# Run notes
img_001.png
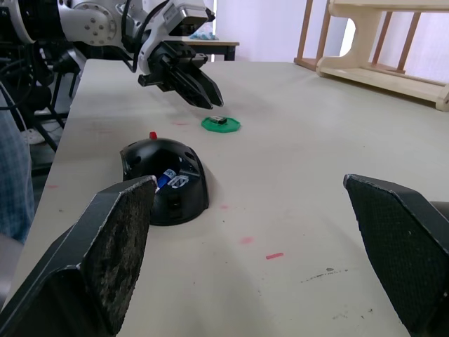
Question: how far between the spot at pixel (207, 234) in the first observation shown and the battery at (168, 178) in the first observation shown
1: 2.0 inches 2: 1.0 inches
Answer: 1

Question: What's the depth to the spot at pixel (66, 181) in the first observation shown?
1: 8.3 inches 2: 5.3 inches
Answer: 1

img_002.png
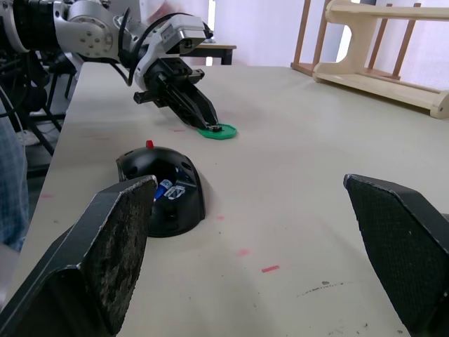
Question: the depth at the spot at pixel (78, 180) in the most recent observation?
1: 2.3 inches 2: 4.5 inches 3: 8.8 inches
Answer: 3

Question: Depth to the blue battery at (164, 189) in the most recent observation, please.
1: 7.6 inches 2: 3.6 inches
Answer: 1

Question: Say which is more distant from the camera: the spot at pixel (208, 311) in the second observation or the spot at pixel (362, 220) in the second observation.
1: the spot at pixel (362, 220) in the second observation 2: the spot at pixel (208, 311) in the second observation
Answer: 2

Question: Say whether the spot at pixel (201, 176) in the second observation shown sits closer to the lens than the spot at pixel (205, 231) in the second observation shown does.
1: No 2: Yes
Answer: 1

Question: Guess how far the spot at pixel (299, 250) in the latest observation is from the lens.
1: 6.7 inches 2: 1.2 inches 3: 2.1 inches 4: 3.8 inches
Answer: 1

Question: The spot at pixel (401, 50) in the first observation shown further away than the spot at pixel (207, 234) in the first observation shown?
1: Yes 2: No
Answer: 1

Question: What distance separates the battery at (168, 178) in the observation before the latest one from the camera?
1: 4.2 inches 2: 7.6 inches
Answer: 2

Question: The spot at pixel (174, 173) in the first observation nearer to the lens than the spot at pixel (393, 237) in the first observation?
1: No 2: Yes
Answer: 1

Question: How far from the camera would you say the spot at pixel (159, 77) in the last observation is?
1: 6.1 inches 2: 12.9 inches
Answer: 2

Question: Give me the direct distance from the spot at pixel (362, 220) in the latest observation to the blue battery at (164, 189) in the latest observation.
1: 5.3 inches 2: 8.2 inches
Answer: 1

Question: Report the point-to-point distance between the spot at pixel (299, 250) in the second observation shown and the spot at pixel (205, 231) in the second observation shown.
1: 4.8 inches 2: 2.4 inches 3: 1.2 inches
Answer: 2

